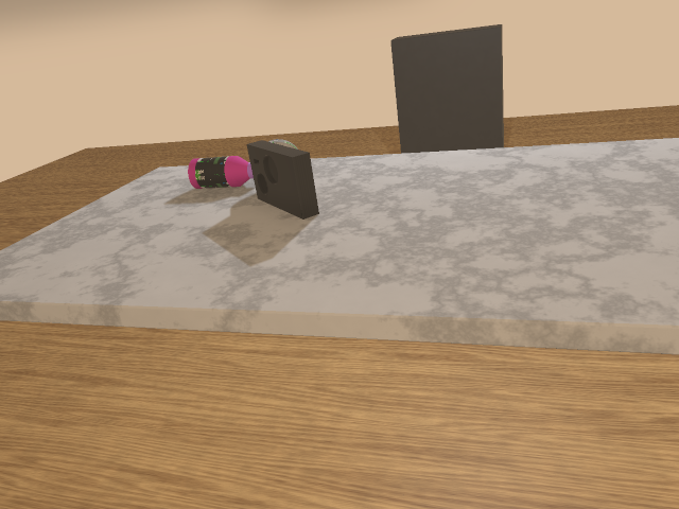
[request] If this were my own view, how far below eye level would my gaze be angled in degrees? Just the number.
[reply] 24
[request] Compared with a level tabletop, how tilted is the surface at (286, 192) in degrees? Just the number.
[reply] 90
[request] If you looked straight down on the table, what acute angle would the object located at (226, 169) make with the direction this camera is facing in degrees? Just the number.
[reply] 71
